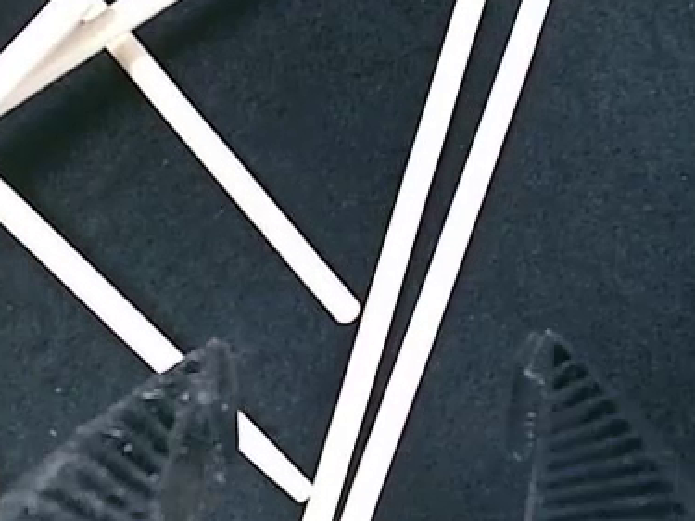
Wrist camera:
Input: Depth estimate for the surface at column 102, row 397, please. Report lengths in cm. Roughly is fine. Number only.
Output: 16
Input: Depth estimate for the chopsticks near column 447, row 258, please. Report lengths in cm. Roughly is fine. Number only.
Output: 18
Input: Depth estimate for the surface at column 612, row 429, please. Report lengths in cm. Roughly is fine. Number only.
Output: 11
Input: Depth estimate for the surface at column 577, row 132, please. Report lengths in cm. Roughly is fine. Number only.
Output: 19
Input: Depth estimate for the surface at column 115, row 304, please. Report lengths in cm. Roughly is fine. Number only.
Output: 16
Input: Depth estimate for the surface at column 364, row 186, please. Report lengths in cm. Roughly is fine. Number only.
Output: 17
